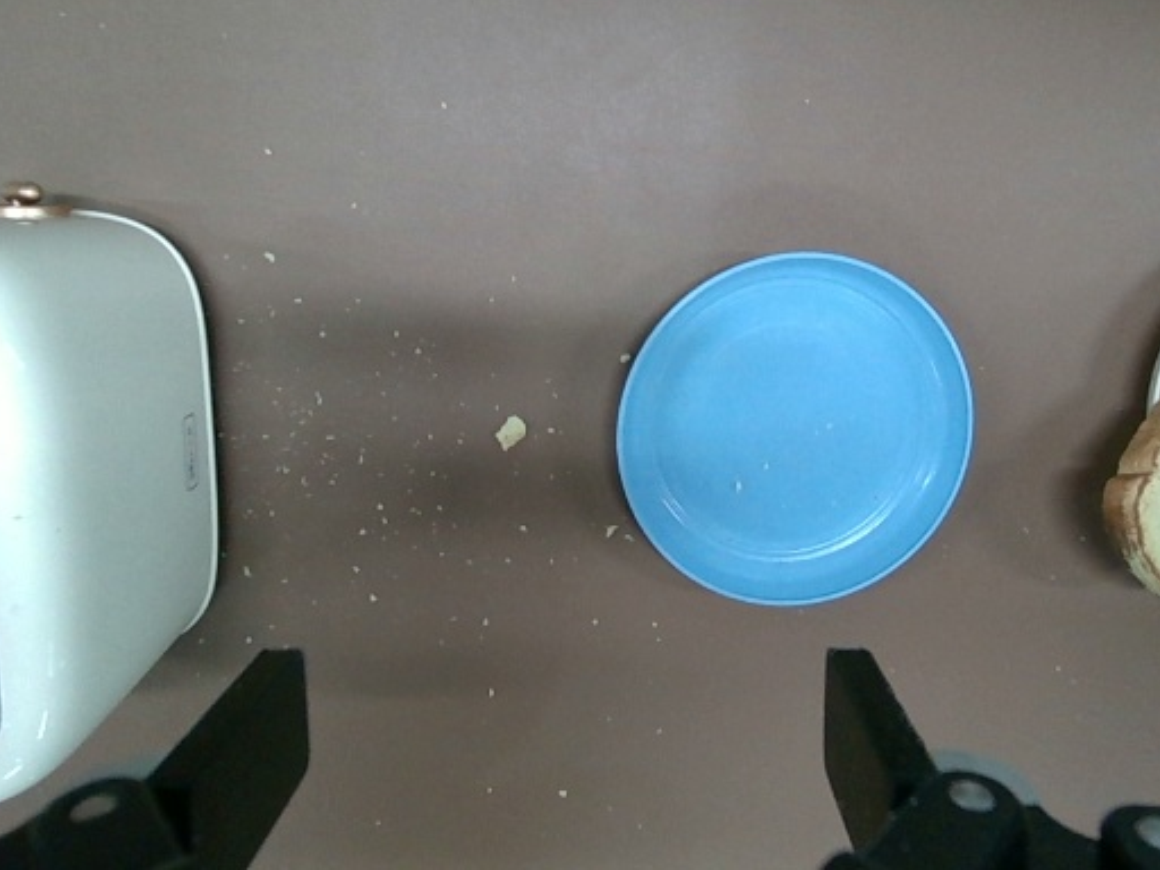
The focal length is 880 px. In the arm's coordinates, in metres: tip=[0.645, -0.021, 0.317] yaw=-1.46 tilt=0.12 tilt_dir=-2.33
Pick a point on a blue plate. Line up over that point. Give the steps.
Blue plate: at (794, 427)
Going straight down, the gripper lands at: (558, 345)
Gap right in the image ≈ 0.130 m
Gap up in the image ≈ -0.050 m
Image right, in the arm's axes = (cos(yaw), sin(yaw)) = (cos(-1.46), sin(-1.46)) = (0.111, -0.994)
Image up, in the arm's axes = (-sin(yaw), cos(yaw)) = (0.994, 0.111)
Move = gap right × image right + gap up × image up = 0.130 × (0.111, -0.994) + (-0.050) × (0.994, 0.111) = (-0.035, -0.135) m
Goal = tip + move = (0.645, -0.021) + (-0.035, -0.135) = (0.610, -0.156) m
Length of the move = √((-0.035)² + (-0.135)²) = 0.139 m
Lined up before moving (within 0.02 m)? 0.139 ≥ 0.02, so no
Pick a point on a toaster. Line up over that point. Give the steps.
Toaster: at (55, 497)
Going straight down, the gripper lands at: (558, 345)
Gap right in the image ≈ -0.185 m
Gap up in the image ≈ -0.020 m
Image right, in the arm's axes = (cos(yaw), sin(yaw)) = (cos(-1.46), sin(-1.46)) = (0.111, -0.994)
Image up, in the arm's axes = (-sin(yaw), cos(yaw)) = (0.994, 0.111)
Move = gap right × image right + gap up × image up = -0.185 × (0.111, -0.994) + (-0.020) × (0.994, 0.111) = (-0.040, 0.182) m
Goal = tip + move = (0.645, -0.021) + (-0.040, 0.182) = (0.605, 0.161) m
Length of the move = √((-0.040)² + 0.182²) = 0.186 m
Lined up before moving (within 0.02 m)? 0.186 ≥ 0.02, so no
